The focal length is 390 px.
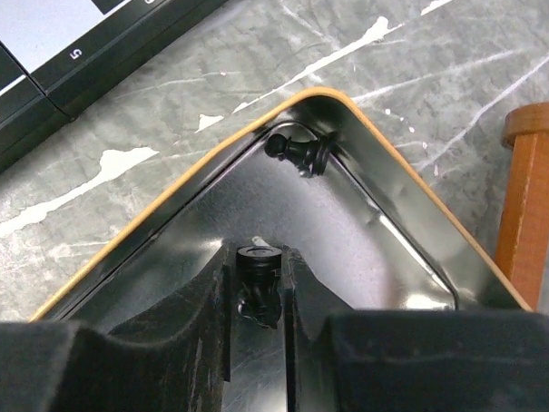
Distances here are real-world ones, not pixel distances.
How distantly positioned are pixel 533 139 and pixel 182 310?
14.4cm

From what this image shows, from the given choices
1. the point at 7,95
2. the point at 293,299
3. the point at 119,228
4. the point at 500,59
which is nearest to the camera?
the point at 293,299

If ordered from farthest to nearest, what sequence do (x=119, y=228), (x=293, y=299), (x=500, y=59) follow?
(x=500, y=59) → (x=119, y=228) → (x=293, y=299)

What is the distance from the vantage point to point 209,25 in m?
0.156

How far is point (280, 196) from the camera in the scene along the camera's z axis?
0.518 feet

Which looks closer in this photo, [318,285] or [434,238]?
[318,285]

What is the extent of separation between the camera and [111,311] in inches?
5.82

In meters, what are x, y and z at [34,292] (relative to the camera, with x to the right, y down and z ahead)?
(-0.089, 0.032, 0.146)

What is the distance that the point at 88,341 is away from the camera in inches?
1.34

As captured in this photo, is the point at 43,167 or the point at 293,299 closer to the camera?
the point at 293,299

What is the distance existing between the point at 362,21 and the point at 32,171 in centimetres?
14.5

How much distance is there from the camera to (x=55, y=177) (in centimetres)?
14.7

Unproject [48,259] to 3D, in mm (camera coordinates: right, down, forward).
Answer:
(-84, 20, 147)

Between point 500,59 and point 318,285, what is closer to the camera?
point 318,285

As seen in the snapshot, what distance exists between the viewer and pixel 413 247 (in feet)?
0.538

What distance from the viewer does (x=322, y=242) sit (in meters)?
0.161

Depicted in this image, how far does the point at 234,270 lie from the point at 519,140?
0.405 feet

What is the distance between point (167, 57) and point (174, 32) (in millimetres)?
11

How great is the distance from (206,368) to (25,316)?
4.29 inches

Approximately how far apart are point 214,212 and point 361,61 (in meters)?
0.089

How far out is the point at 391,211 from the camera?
0.518ft

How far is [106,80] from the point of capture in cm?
14.1

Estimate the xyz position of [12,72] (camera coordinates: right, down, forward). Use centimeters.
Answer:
(-8.7, -4.4, 13.0)
